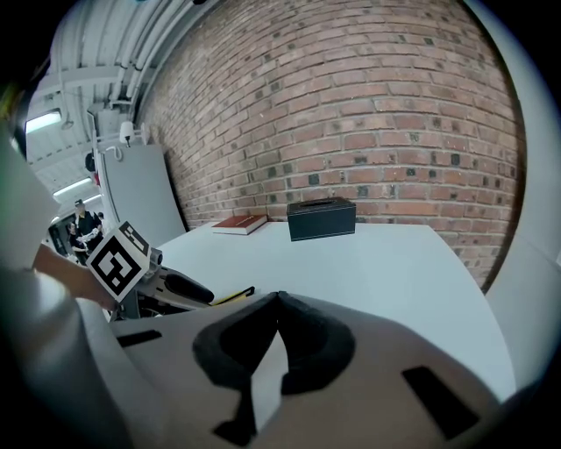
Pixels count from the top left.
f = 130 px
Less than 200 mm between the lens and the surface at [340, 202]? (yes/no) No.
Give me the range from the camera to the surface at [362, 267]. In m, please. About 0.247 m.
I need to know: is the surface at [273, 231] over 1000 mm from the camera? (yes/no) No.
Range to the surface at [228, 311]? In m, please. About 0.070 m.
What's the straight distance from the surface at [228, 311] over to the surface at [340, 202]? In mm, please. About 399 mm.
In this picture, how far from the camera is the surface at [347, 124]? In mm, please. About 350 mm.
